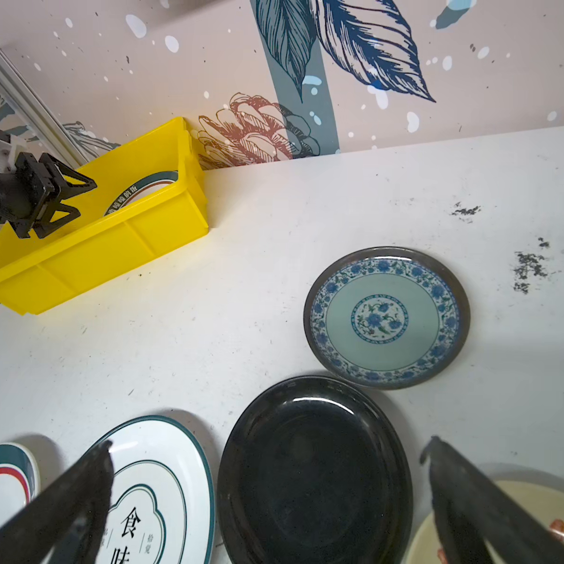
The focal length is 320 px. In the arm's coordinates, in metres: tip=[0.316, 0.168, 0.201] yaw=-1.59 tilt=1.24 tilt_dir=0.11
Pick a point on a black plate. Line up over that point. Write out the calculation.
Black plate: pixel (312, 478)
Going straight down, the gripper lands at: (361, 539)
Error right in the image ≈ -0.033 m
Error up in the image ≈ 0.038 m
Image right, in the arm's axes = (cos(yaw), sin(yaw)) = (cos(-1.59), sin(-1.59)) = (-0.019, -1.000)
Image up, in the arm's axes = (-sin(yaw), cos(yaw)) = (1.000, -0.019)
Move = error right × image right + error up × image up = -0.033 × (-0.019, -1.000) + 0.038 × (1.000, -0.019) = (0.039, 0.032) m
Target = tip + move = (0.316, 0.168) + (0.039, 0.032) = (0.355, 0.200) m
Length of the move = √(0.039² + 0.032²) = 0.050 m
Already lined up (within 0.02 m)? 0.050 ≥ 0.02, so no
